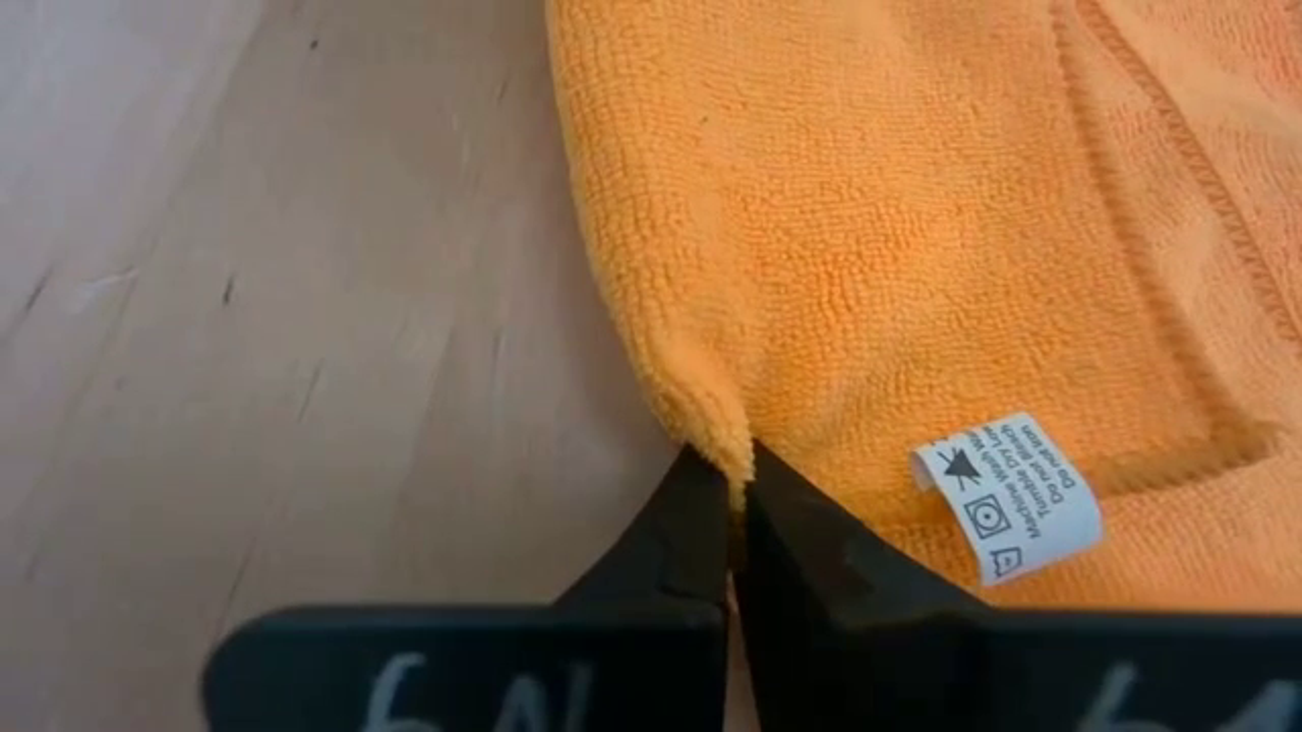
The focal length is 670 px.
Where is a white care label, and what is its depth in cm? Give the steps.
Location: (1008, 499)
Edge pixels: (973, 428), (1052, 563)
Apparent span = √((1052 - 973)² + (563 - 428)²) = 156 px
True span ≈ 2.5 cm
Depth = focal length · true span / apparent span = 670 · 2.5 / 156 = 10.7 cm
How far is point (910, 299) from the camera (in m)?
0.12
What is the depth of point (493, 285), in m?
0.11
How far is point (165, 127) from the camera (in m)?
0.10
